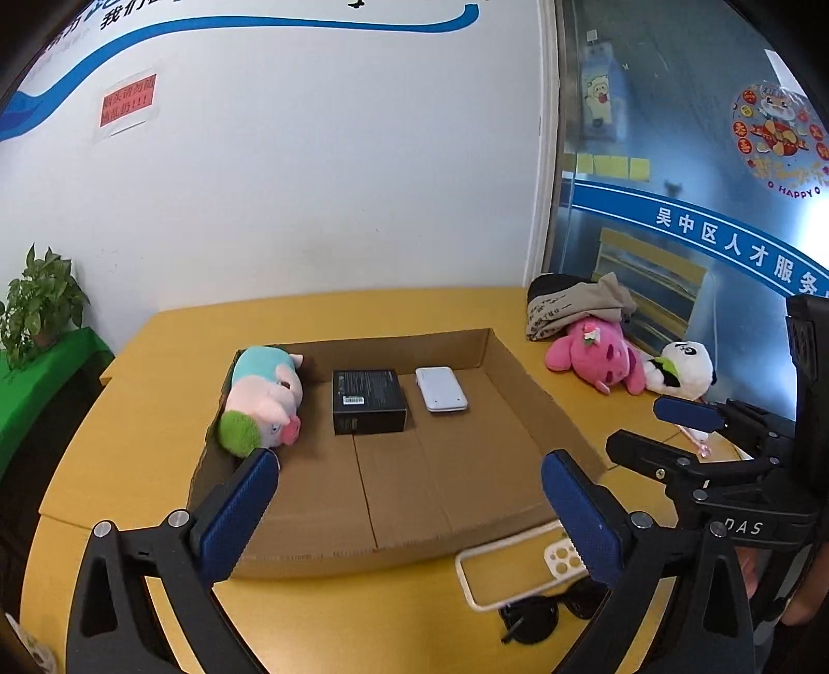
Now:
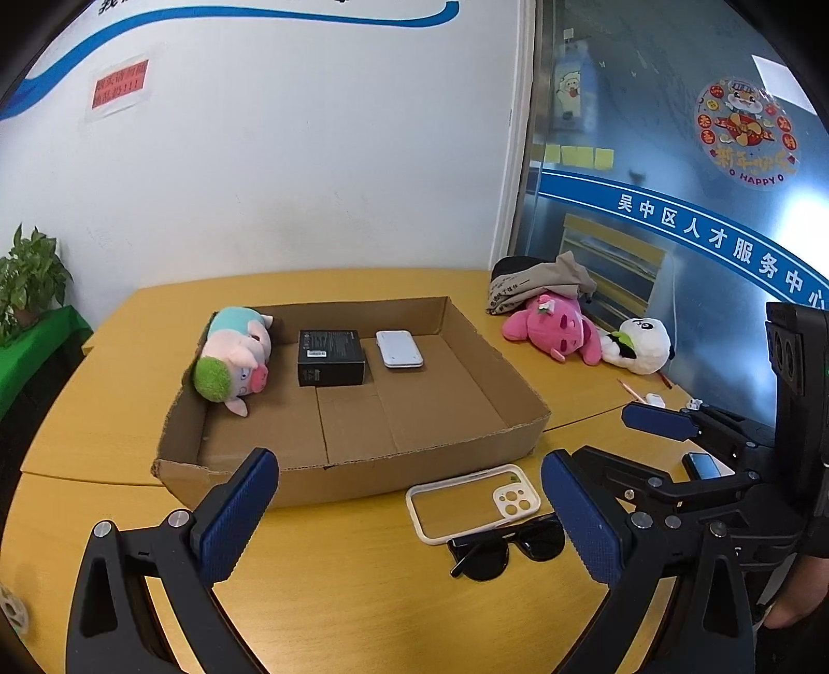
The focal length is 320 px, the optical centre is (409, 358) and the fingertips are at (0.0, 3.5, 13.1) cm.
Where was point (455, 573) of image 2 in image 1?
[506, 640]
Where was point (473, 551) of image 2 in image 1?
[524, 615]
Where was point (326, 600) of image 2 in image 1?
[374, 670]
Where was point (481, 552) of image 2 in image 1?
[531, 616]
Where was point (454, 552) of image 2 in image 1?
[505, 619]
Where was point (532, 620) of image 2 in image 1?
out of view
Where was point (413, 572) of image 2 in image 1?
[462, 640]
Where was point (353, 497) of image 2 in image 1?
[400, 564]
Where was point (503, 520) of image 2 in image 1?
[554, 581]
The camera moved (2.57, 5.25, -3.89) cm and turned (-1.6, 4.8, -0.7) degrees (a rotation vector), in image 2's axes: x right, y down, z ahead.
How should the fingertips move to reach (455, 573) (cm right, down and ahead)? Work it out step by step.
In image 1: (506, 640)
Lens distortion: too large to triangulate
Estimated depth ≈ 25.6 cm
Right of the camera ≈ 4.5 cm
Down from the camera ≈ 20.8 cm
From the fingertips = (right, down, depth) − fingertips = (4.5, 20.8, 25.6) − (0.0, 3.5, 13.1) = (4.5, 17.3, 12.5) cm
Would closing now pinch that exact spot? no
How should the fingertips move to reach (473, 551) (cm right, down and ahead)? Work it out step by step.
In image 1: (524, 615)
Lens distortion: too large to triangulate
Estimated depth ≈ 27.3 cm
Right of the camera ≈ 6.4 cm
Down from the camera ≈ 19.2 cm
From the fingertips = (right, down, depth) − fingertips = (6.4, 19.2, 27.3) − (0.0, 3.5, 13.1) = (6.4, 15.7, 14.2) cm
Would closing now pinch that exact spot? no
